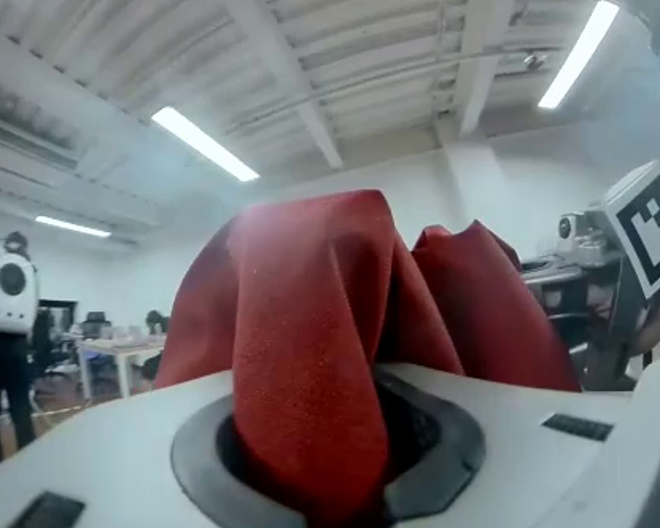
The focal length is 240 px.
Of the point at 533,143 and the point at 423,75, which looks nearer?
the point at 423,75

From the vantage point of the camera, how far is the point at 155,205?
3.64 m

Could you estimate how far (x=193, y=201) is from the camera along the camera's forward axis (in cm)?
364.5

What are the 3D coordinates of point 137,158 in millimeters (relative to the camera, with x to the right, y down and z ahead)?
(-2385, -1229, 2286)

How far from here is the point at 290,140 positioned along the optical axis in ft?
8.61

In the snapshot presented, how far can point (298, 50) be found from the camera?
1437 mm

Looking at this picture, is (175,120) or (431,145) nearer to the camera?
(175,120)

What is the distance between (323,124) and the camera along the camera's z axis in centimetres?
214.8

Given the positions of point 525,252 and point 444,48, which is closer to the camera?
point 444,48

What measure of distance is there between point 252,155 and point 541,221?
3711 millimetres

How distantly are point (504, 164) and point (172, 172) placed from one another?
4403 millimetres

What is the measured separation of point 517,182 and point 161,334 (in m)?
4.78

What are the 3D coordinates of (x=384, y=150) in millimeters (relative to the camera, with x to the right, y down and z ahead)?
(710, -1458, 2841)

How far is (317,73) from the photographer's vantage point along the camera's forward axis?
1.71m

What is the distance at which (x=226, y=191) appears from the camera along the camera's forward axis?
11.045ft

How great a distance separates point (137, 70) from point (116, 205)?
260.6cm

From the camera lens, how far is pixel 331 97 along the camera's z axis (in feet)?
6.69
